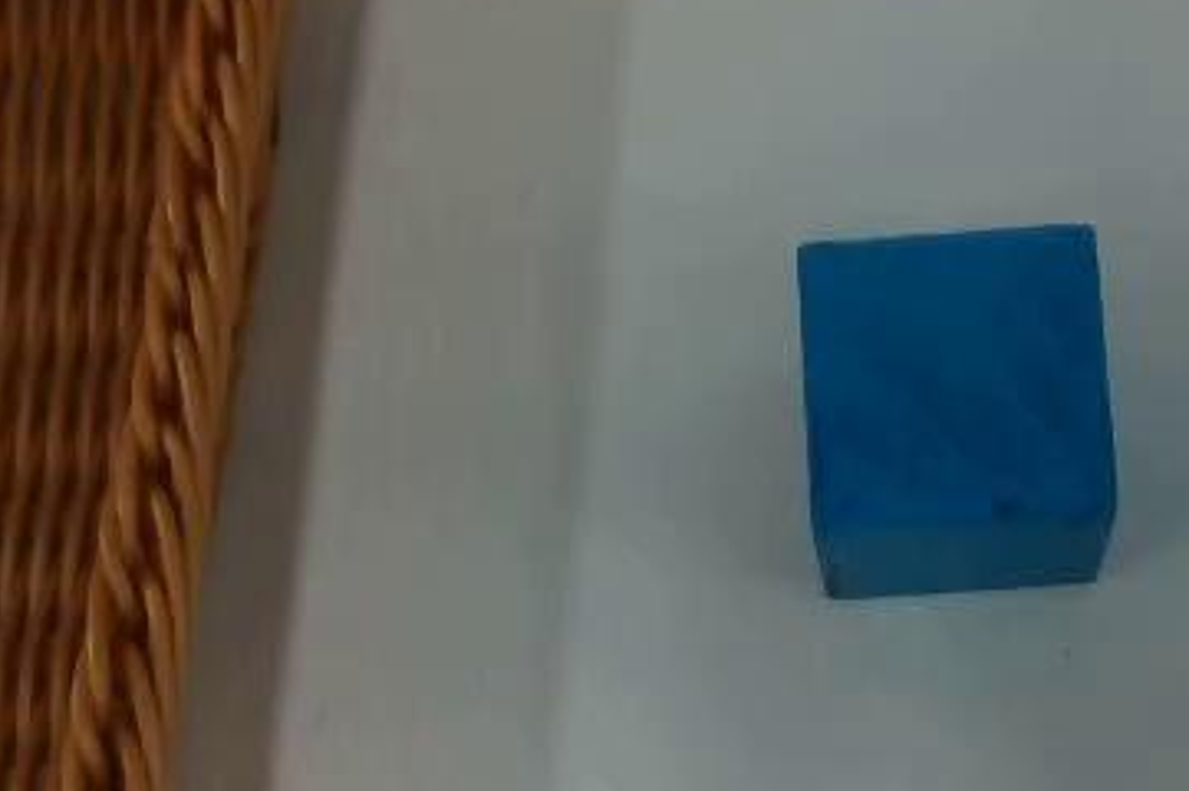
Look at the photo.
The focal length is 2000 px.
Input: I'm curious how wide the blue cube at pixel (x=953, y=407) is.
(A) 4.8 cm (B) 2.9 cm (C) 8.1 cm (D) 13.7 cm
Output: (A)
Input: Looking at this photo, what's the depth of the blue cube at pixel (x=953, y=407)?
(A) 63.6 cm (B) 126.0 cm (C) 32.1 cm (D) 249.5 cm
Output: (C)
